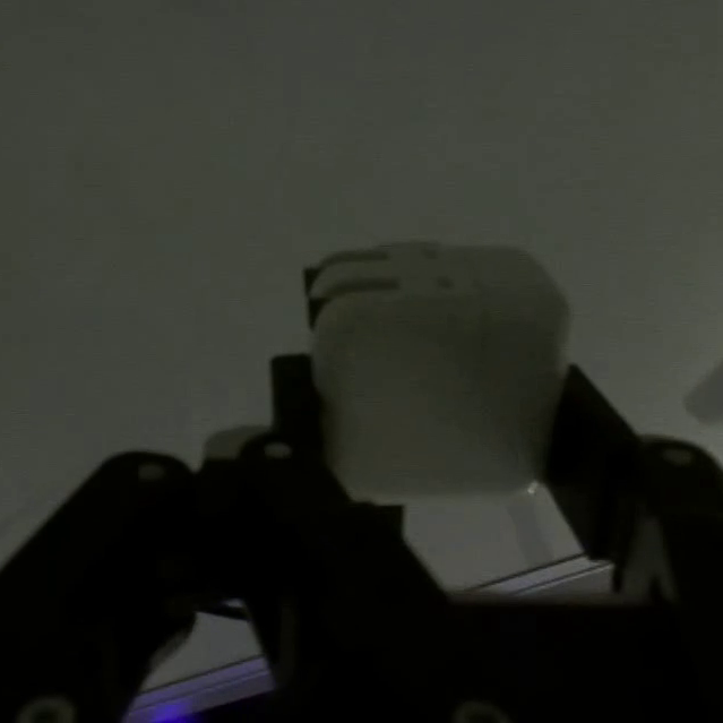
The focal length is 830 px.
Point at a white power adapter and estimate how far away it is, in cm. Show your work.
Location: (441, 328)
Opposite edges: (314, 376), (564, 364)
Size in the image = sqrt((564 - 314)**2 + (376 - 364)**2) = 250 px
Real size ~ 4.4 cm
Distance = focal length * real size / size in the image = 830 * 4.4 / 250 = 14.6 cm
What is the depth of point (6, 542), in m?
0.34
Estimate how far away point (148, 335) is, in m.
0.28
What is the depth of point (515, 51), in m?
0.23
